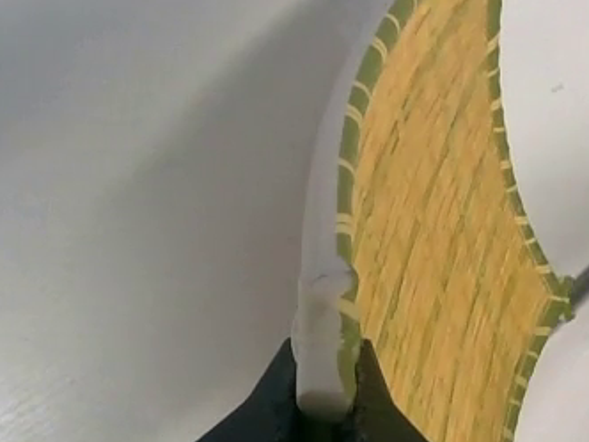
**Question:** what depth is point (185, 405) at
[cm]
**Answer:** The estimated depth of point (185, 405) from the camera is 27.2 cm.

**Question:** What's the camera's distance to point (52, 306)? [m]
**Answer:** Point (52, 306) has a depth from the camera of 0.241 m.

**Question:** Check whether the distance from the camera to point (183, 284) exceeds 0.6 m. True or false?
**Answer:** false

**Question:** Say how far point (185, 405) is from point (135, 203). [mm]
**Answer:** The vector from point (185, 405) to point (135, 203) has a length of 81 mm.

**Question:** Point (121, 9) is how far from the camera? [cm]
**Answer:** Point (121, 9) sits 24.5 cm from the camera.

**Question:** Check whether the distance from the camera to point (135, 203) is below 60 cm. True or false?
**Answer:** true

